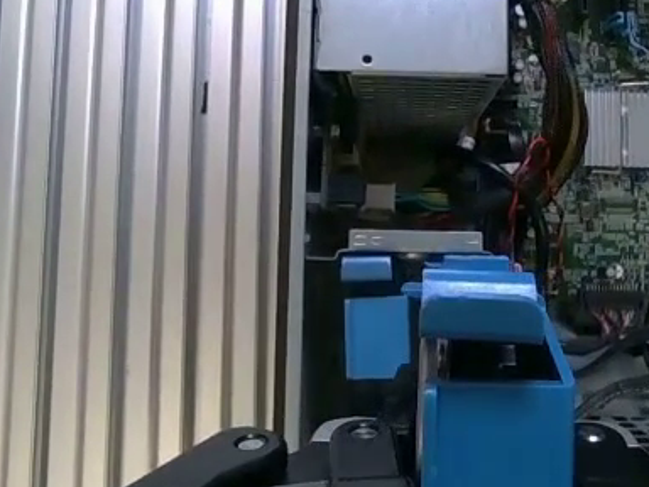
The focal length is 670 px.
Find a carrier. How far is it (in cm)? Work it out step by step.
Position in the image: (496, 432)
Opposite edges: (418, 416), (575, 416)
Size in the image = 575 - 418 = 157 px
Physical size ≈ 2.4 cm
Distance from the camera = focal length · physical size / size in the image = 670 · 2.4 / 157 = 10.2 cm
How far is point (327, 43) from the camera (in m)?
0.215
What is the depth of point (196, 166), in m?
0.374
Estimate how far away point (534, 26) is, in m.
0.299
